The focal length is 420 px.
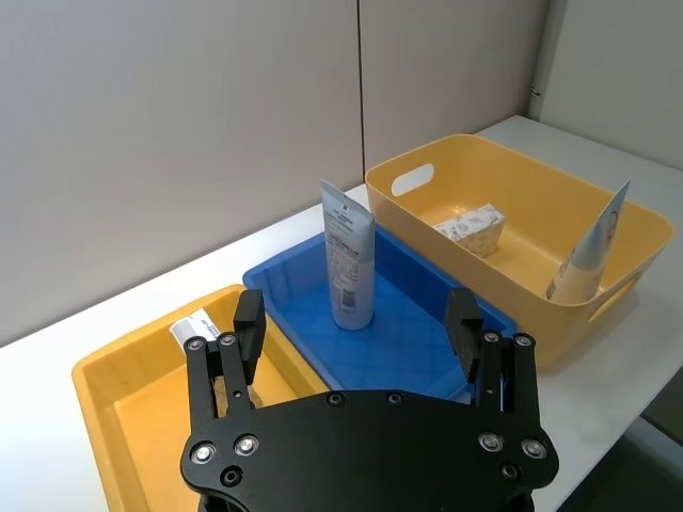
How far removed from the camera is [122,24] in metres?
0.398

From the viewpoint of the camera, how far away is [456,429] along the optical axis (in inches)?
4.45

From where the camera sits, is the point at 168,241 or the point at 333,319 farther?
the point at 168,241

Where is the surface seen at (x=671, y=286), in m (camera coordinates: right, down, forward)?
(0.457, 0.041, 0.573)

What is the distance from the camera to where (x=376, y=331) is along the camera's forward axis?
0.495 meters

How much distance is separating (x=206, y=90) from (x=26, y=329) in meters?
0.354

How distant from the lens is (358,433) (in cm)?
11.2

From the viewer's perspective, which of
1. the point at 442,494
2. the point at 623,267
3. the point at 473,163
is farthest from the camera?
the point at 473,163

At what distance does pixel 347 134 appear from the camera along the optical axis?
0.696 meters

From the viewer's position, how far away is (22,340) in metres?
0.484

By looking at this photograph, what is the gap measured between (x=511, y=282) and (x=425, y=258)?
119 millimetres

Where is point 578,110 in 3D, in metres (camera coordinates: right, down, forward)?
(0.525, -0.323, 0.916)

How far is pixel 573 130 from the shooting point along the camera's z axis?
943mm

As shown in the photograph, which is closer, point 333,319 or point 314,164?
point 333,319

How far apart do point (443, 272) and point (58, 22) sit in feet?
1.443

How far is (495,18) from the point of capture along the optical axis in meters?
0.795

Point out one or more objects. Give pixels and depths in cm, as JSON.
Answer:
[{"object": "yellow basket", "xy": [503, 177], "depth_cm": 61.2}]

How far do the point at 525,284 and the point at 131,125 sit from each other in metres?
0.523
